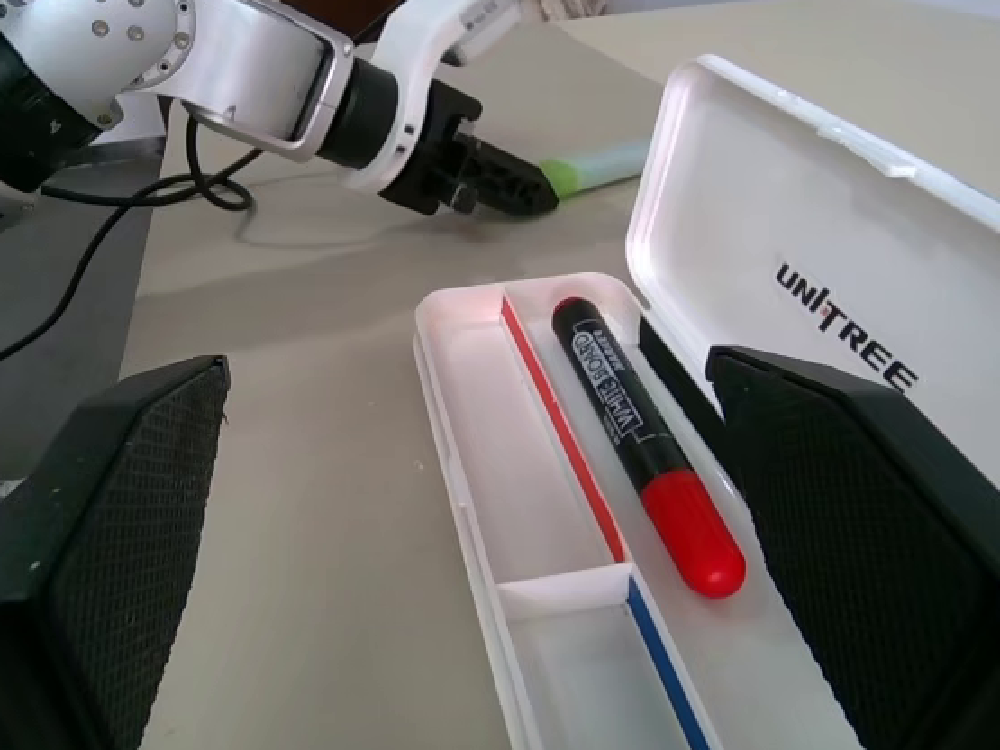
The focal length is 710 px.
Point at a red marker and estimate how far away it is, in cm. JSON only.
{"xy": [705, 554], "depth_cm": 19.4}
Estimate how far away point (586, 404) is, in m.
0.264
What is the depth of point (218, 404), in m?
0.099
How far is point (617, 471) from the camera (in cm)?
23.7
